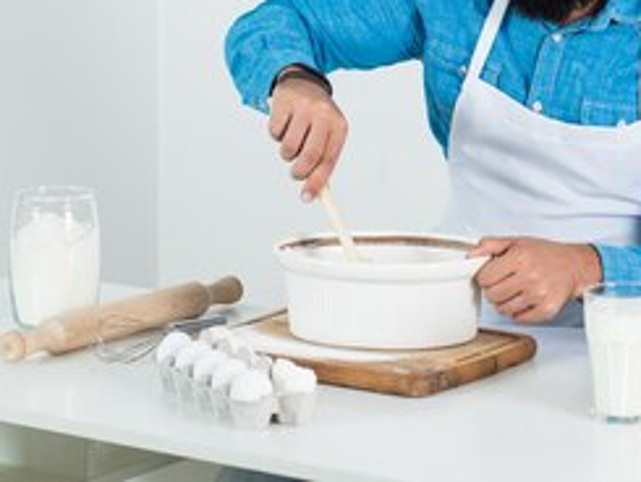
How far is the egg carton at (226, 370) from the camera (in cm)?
245.7
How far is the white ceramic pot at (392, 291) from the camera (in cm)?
264.5
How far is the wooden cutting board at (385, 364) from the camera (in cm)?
260.4
